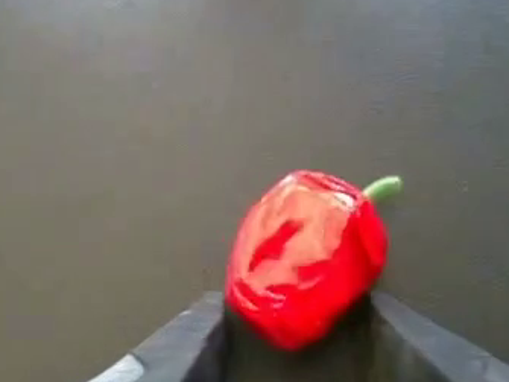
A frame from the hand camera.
The physical width of the red pepper comes out to 1.2 in.
Relative to the camera, the red pepper sits at a depth of 3.7 in.
